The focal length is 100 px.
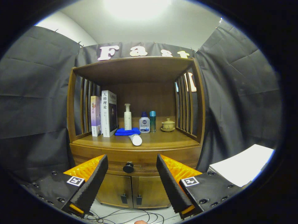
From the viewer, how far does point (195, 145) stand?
34.6 cm

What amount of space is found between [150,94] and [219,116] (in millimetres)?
835

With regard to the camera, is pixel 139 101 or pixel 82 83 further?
pixel 139 101

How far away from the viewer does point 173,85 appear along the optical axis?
72.7 centimetres

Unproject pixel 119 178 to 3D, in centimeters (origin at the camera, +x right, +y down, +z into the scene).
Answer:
(-10.8, 30.7, 31.4)

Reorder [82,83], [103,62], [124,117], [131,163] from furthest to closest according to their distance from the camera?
[124,117]
[82,83]
[103,62]
[131,163]

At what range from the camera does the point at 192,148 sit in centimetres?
33.3

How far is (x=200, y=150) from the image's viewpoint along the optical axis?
33.2cm

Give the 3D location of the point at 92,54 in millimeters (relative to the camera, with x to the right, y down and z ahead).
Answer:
(-787, -991, 1106)

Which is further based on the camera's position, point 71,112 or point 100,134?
point 100,134

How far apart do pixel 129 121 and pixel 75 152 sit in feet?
1.199

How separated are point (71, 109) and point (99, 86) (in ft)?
1.204

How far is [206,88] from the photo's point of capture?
1.192m

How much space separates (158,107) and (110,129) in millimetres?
374

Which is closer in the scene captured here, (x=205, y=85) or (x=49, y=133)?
(x=49, y=133)

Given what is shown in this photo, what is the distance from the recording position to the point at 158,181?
0.321 metres

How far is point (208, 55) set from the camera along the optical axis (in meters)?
1.175

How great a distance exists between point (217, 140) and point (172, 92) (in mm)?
810

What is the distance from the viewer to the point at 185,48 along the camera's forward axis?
60.28 inches

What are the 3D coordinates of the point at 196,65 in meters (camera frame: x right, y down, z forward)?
(0.208, -0.225, 0.357)

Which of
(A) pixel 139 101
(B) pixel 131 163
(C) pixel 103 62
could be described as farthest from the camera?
(A) pixel 139 101

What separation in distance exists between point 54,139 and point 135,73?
0.908 meters

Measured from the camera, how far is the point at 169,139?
43.8 cm
